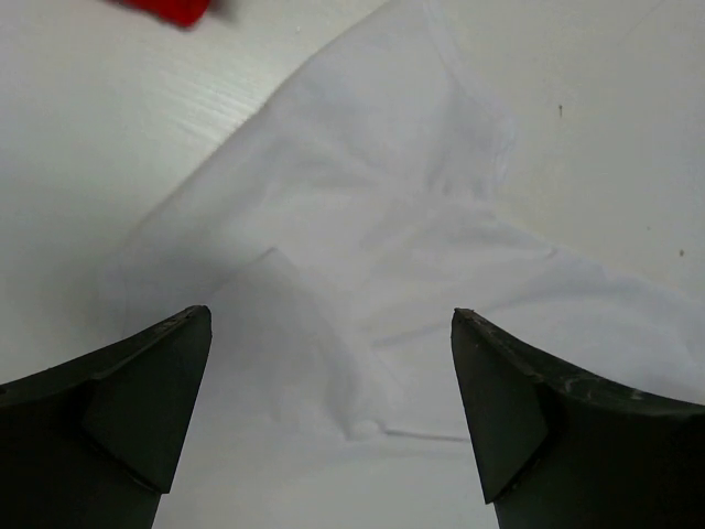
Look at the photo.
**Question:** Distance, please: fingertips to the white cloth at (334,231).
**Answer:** Around 0.167 m

